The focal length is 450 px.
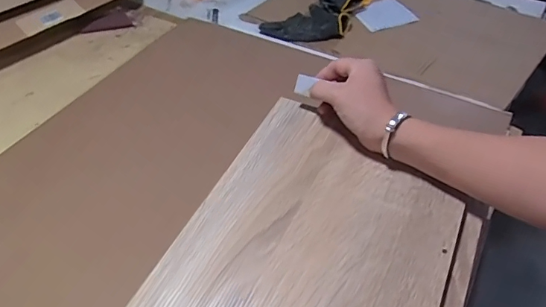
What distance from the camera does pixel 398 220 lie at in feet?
1.464

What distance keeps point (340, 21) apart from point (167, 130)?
60.3cm

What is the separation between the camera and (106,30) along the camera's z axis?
1.099 metres

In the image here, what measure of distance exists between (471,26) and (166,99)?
2.407ft

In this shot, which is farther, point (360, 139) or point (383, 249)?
point (360, 139)

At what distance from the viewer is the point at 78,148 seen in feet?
2.274

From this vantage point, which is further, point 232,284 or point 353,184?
point 353,184

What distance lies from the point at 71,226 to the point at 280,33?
64.5cm

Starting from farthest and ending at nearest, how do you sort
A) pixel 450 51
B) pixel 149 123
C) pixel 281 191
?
1. pixel 450 51
2. pixel 149 123
3. pixel 281 191

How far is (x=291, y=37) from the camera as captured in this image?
106.5 centimetres

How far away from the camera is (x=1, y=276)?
66.5cm

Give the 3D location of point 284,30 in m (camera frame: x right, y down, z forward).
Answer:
(0.028, -0.297, 1.096)

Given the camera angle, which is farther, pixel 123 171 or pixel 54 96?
pixel 54 96

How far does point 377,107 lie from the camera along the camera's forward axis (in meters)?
0.475

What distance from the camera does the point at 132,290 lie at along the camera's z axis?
71.1 centimetres

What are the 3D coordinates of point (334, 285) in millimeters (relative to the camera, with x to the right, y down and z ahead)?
(53, 115, 398)

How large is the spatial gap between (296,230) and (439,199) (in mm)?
148

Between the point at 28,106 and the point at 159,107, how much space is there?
49.4cm

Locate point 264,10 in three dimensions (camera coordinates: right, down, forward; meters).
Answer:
(-0.024, -0.419, 1.319)

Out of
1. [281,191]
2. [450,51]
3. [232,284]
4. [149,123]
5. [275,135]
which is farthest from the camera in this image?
[450,51]

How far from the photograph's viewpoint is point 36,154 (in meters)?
0.687

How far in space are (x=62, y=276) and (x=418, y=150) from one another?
560 mm

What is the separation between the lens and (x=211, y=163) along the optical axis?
2.252 feet
